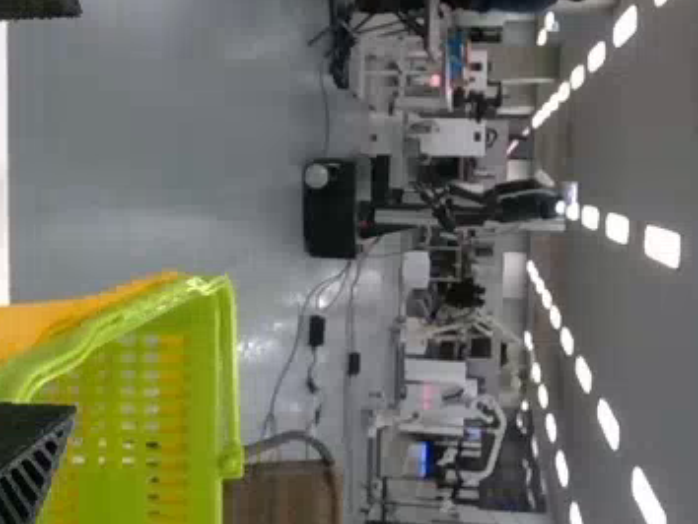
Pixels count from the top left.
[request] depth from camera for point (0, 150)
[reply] 2.0 ft.
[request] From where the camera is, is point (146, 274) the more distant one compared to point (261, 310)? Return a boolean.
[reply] False
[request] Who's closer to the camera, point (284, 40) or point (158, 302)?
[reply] Point (158, 302).
